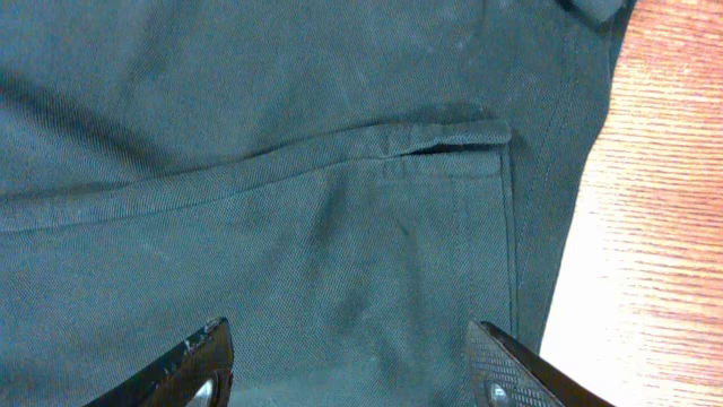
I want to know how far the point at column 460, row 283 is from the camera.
About 6.0 inches.
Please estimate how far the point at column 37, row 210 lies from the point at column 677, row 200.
About 10.4 inches.
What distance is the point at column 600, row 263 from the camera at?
About 6.0 inches.
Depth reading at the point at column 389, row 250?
About 6.0 inches.
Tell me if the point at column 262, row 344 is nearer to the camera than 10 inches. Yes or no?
Yes.
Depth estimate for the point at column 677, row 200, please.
About 5.9 inches.
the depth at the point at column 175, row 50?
About 5.7 inches.
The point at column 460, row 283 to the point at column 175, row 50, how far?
About 5.9 inches.
